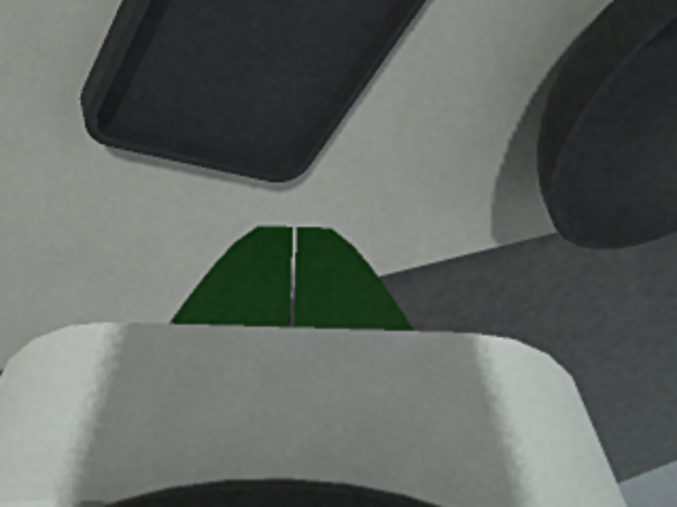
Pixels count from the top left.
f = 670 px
How far does the camera sit from the point at [574, 334] in inches? No need to be exact.
It's roughly 105 inches from the lens.
How much distance separates the camera from the point at [274, 94] in inches? No need to be exact.
It's roughly 8 inches from the lens.
I need to know: is the point at [514, 270] nearer the camera than the point at [537, 204] is? Reply YES or NO.
NO
is the point at [380, 30] behind the point at [81, 287] depth-wise
Reply YES or NO.
NO
Depth estimate for the point at [126, 223], please. Answer in inches. No need to be exact.
9 inches.
How far from the point at [126, 223] is the point at [380, 30] in inches? No need to be exact.
Roughly 4 inches.
